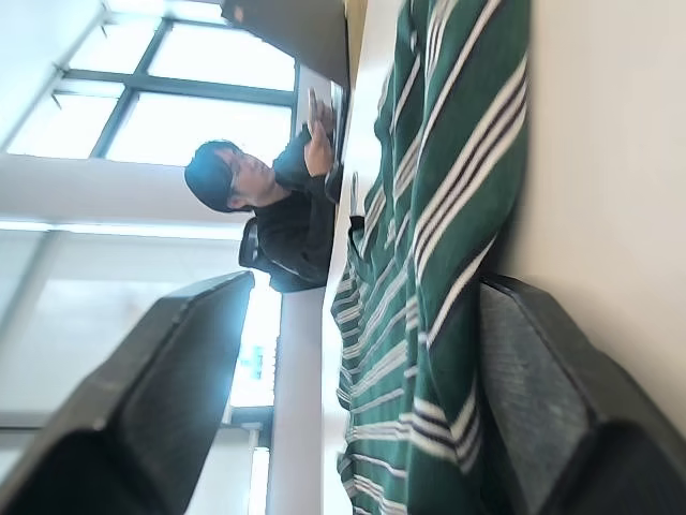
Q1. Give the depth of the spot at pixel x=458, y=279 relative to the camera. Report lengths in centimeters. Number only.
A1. 8.0

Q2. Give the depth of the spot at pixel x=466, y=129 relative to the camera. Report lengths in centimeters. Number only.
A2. 8.4

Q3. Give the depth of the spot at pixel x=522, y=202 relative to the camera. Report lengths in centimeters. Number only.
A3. 8.1

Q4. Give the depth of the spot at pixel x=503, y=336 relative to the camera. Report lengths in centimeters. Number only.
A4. 7.1

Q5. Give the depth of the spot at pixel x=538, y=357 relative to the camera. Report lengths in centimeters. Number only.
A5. 6.1

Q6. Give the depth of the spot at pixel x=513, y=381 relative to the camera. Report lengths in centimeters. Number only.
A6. 6.8

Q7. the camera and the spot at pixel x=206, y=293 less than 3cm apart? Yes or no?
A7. no

